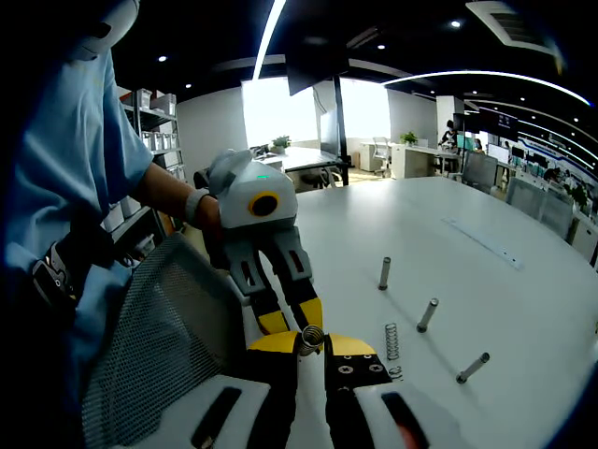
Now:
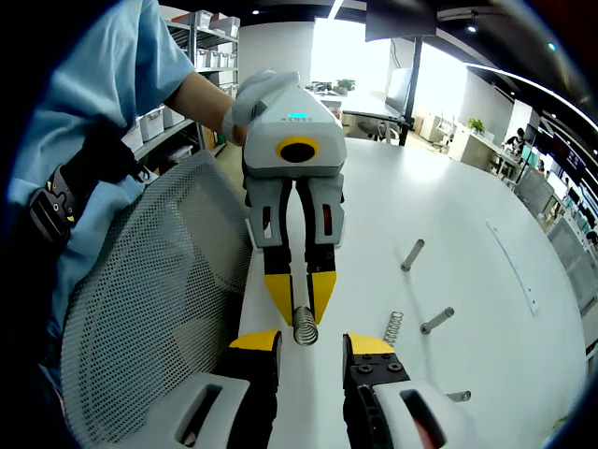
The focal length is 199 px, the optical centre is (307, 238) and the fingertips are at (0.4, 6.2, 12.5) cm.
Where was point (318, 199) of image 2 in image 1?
[283, 248]
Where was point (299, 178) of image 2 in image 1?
[265, 233]
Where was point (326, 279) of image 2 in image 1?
[313, 305]
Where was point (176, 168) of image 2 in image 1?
[155, 252]
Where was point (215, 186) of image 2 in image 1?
[193, 265]
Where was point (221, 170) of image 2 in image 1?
[195, 249]
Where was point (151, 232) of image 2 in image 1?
[147, 312]
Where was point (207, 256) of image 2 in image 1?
[200, 334]
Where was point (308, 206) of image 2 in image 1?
[277, 255]
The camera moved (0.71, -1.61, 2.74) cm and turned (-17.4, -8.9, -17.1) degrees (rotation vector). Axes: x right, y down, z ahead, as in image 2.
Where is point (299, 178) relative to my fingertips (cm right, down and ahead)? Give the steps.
Same point in image 1: (265, 233)
Lens distortion: too large to triangulate
Estimated depth ≈ 16.7 cm
Right of the camera ≈ -0.7 cm
Down from the camera ≈ -5.2 cm
Offset = (right, down, depth) - fingertips = (-0.7, -5.2, 16.7) - (0.4, 6.2, 12.5) = (-1.1, -11.4, 4.2) cm
Between the fingers? no
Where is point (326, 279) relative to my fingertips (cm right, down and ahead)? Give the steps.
Same point in image 1: (313, 305)
Lens distortion: too large to triangulate
Estimated depth ≈ 15.4 cm
Right of the camera = (x - centre x) · depth / focal length = (326 - 307) · 15.4 / 199 = 1.5 cm
Down from the camera = (y - centre y) · depth / focal length = (279 - 238) · 15.4 / 199 = 3.2 cm
Offset = (right, down, depth) - fingertips = (1.5, 3.2, 15.4) - (0.4, 6.2, 12.5) = (1.1, -3.0, 2.9) cm
Between the fingers? no
